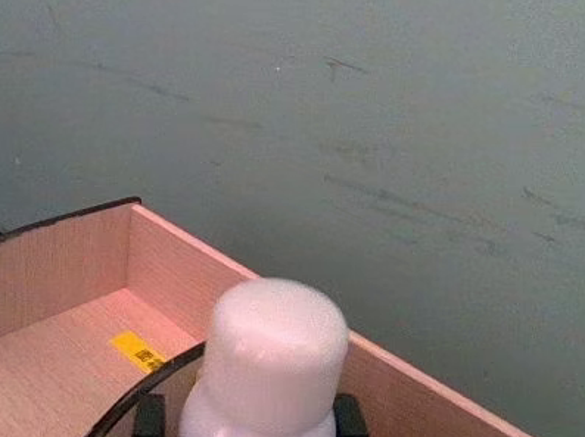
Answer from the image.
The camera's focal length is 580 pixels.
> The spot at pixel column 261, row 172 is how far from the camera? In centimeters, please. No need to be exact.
35cm from the camera.
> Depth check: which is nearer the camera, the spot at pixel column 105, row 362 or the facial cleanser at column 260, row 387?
Looks like the facial cleanser at column 260, row 387.
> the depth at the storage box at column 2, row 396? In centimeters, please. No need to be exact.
24cm.
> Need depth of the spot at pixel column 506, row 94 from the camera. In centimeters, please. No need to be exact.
Around 27cm.
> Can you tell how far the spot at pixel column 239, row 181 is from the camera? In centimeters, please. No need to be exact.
Roughly 36cm.
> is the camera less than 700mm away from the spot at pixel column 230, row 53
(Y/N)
Y
